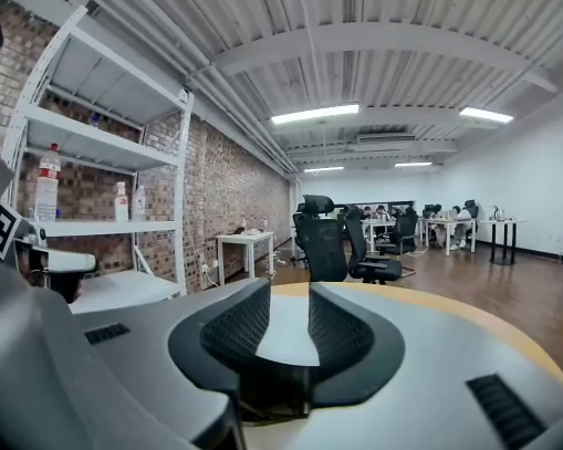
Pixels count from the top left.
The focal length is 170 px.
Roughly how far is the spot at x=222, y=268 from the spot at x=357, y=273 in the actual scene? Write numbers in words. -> six feet
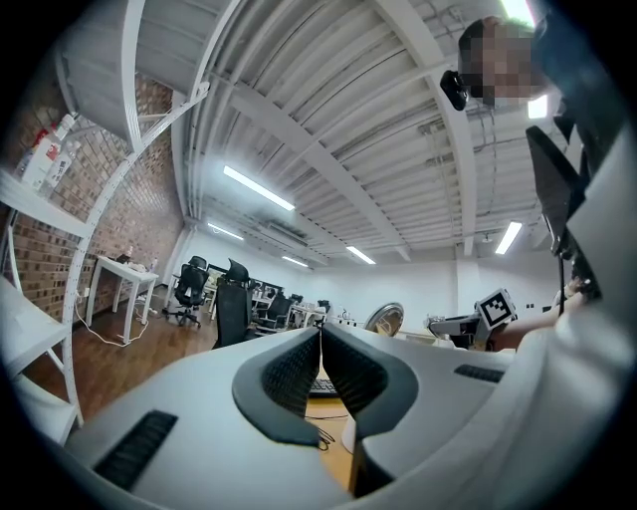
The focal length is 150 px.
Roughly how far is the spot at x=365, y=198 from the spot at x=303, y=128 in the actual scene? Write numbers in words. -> five feet
